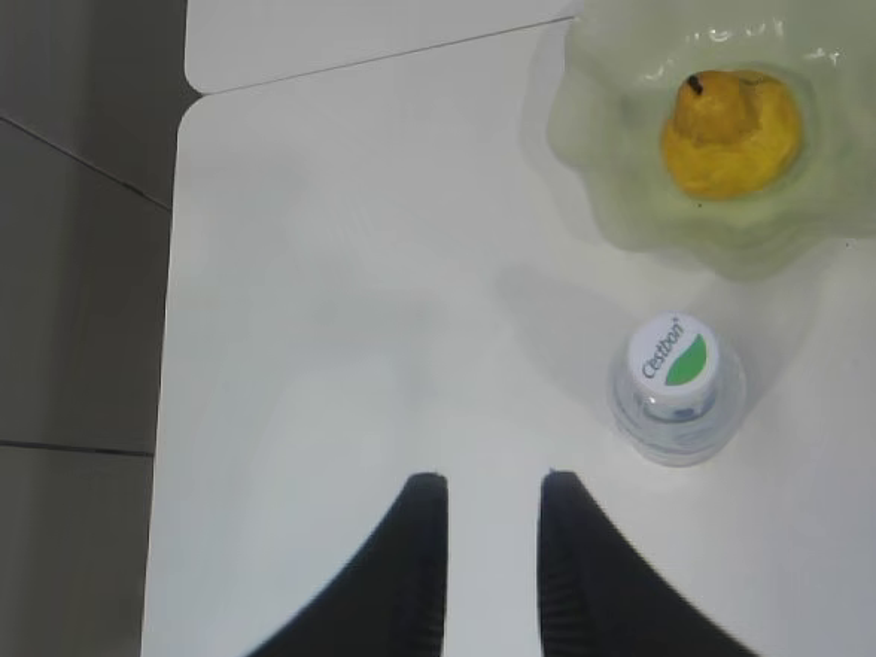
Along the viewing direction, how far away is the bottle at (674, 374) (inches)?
10.1
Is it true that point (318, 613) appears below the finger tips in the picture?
yes
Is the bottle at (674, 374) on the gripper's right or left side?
right
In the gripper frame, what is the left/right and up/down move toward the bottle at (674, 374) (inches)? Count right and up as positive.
(2.6, -1.3)
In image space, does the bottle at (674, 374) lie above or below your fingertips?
above
